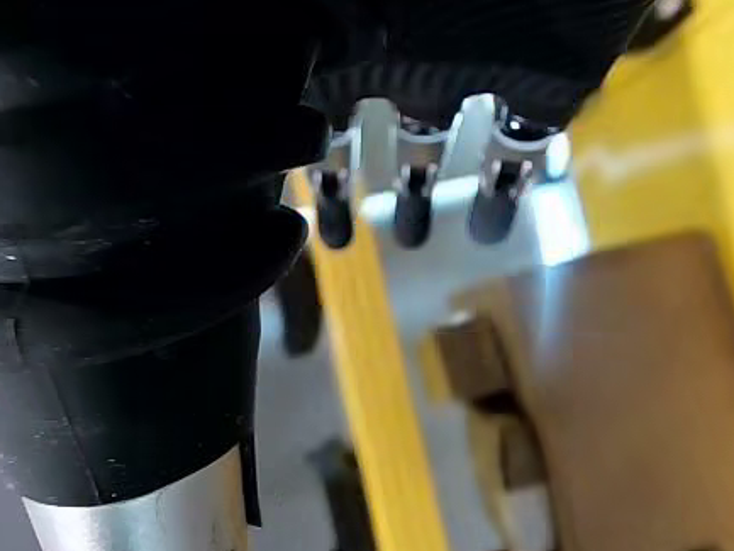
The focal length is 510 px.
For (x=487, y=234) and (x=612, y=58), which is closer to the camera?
(x=612, y=58)

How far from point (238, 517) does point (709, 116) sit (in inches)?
28.44

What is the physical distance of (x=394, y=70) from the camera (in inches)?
3.26

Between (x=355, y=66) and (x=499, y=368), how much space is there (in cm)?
58.5

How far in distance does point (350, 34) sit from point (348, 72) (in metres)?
0.013

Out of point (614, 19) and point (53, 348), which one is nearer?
point (53, 348)

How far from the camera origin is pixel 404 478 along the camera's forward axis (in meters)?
0.440

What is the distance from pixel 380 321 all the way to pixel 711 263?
0.463 m

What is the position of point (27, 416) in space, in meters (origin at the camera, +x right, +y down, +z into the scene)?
(-0.034, 0.014, 0.050)

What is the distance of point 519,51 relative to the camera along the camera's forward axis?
0.076m

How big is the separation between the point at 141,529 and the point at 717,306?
2.452 ft

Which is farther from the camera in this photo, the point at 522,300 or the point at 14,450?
the point at 522,300

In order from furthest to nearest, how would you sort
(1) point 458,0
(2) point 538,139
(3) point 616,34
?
(2) point 538,139 → (3) point 616,34 → (1) point 458,0

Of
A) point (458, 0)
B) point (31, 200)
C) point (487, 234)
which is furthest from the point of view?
point (487, 234)

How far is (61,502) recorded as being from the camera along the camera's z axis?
0.055 metres

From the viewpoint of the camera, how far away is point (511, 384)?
0.615m

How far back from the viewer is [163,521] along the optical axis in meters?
0.058

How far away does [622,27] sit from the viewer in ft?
0.300

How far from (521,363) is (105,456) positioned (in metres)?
0.603

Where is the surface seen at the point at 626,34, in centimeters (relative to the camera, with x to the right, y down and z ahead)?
(4.7, -4.3, 9.7)

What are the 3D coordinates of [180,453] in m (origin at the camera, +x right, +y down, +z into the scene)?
(-0.022, 0.021, 0.058)

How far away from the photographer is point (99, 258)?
0.050 m

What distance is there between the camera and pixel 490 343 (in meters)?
0.621
